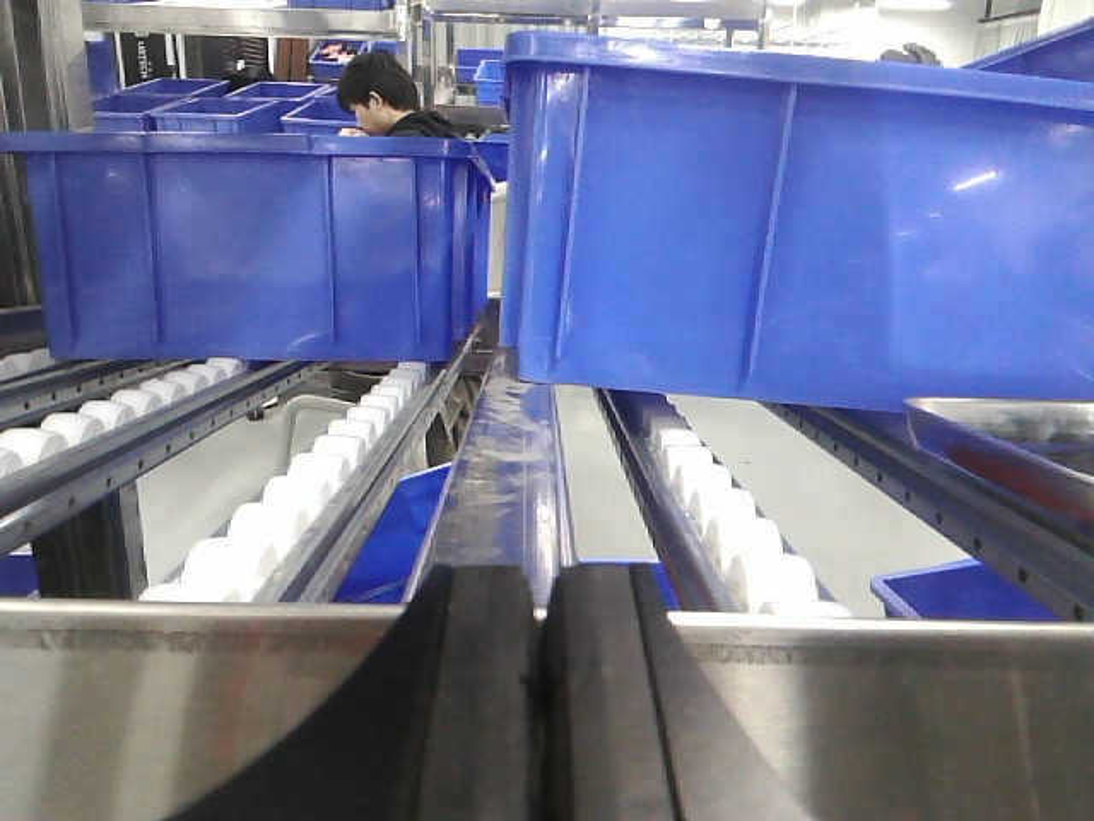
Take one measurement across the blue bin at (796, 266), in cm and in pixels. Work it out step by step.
Physical size ≈ 17.3 cm
Edge pixels: (785, 400), (814, 58)
Size in the image = √((814 − 785)² + (400 − 58)²) = 343 px
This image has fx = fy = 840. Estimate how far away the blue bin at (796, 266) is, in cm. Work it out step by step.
Depth = focal length × physical size ÷ size in the image = 840 × 17.3 ÷ 343 = 42.4 cm
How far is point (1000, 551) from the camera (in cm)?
36.5
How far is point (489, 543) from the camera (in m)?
0.270
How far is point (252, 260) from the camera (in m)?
0.660
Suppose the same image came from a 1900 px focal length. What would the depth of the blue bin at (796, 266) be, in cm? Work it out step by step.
Depth = focal length × physical size ÷ size in the image = 1900 × 17.3 ÷ 343 = 95.8 cm
